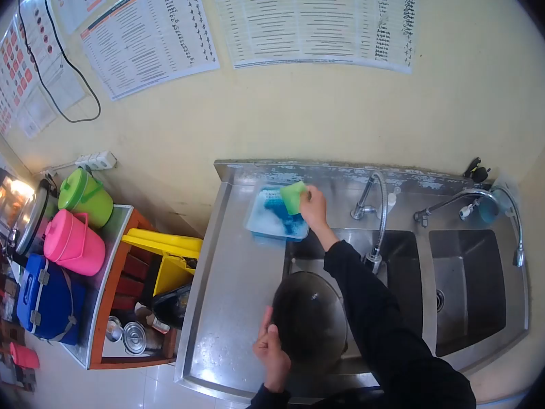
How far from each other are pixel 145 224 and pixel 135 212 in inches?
3.69

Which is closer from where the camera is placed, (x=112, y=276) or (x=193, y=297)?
(x=193, y=297)

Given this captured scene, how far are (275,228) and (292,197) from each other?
0.114 metres

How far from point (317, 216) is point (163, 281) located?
2.839 feet

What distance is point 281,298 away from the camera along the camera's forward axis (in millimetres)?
457

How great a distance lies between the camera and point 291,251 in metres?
0.833

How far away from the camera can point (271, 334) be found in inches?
13.76

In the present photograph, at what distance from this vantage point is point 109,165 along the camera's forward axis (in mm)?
718

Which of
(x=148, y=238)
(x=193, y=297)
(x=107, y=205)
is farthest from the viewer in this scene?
(x=107, y=205)

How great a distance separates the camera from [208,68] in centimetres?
42.5

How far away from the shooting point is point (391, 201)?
563mm

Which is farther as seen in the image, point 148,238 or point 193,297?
point 148,238

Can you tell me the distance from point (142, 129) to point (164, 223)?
29.16 inches

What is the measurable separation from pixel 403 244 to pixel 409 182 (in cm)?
25.8

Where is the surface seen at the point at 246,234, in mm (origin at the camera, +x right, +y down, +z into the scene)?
(-82, 98, 671)

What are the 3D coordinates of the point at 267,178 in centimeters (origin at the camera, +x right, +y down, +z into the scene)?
(-1.8, -9.1, 73.8)

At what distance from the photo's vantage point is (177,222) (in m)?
1.192

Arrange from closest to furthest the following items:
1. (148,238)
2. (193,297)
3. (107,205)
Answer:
1. (193,297)
2. (148,238)
3. (107,205)

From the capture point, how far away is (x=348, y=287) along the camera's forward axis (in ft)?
1.161

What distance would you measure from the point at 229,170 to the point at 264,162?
161 mm

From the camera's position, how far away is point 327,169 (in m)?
0.655

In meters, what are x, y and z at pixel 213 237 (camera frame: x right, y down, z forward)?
(-0.194, 0.108, 0.668)

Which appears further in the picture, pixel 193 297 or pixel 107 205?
pixel 107 205
